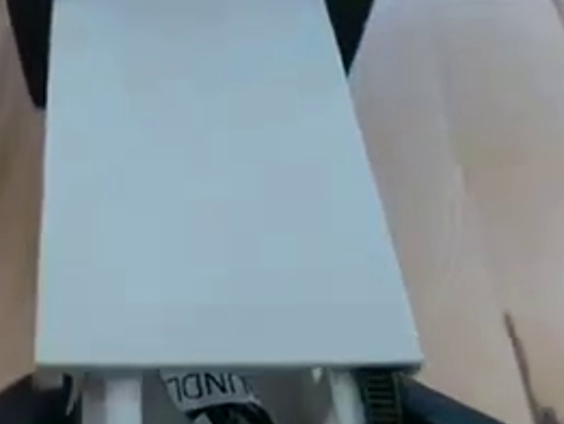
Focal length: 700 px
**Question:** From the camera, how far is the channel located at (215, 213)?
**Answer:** about 10.1 centimetres

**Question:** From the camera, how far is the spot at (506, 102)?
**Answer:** about 22.6 centimetres

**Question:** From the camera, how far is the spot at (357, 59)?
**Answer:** about 22.4 centimetres

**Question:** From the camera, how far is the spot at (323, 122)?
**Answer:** about 11.6 centimetres

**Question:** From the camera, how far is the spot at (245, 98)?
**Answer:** about 11.7 centimetres

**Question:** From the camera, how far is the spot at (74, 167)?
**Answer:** about 10.2 centimetres

